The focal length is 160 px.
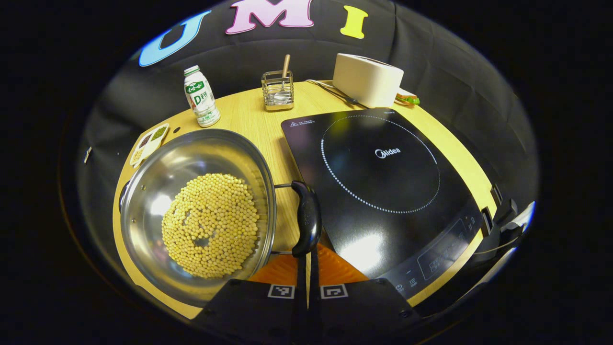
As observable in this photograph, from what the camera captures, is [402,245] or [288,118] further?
[288,118]

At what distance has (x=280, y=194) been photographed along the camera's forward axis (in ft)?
0.708

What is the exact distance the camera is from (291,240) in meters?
0.177

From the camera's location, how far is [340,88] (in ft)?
1.358

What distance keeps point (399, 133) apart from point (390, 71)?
0.198m

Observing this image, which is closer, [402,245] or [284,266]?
[284,266]

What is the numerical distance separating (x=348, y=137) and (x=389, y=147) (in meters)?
0.066

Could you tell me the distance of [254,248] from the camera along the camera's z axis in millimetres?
161

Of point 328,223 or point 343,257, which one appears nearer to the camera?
point 343,257

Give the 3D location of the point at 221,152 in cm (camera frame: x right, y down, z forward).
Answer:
(-13.2, -4.0, 20.9)

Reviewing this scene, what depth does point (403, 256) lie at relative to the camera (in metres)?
0.116

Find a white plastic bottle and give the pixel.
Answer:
(200,96)

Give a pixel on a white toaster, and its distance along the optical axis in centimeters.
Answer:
[368, 79], 28.7 centimeters

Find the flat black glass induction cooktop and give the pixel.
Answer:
[383, 177]

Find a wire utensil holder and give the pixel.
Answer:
(278, 90)

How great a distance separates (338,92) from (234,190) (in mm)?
448

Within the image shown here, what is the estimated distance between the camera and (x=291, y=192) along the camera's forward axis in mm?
217

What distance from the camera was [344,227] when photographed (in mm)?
140

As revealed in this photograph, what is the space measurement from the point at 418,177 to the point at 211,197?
0.993 feet

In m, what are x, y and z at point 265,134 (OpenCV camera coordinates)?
(-0.086, -0.096, 0.299)

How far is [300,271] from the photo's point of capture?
86 mm
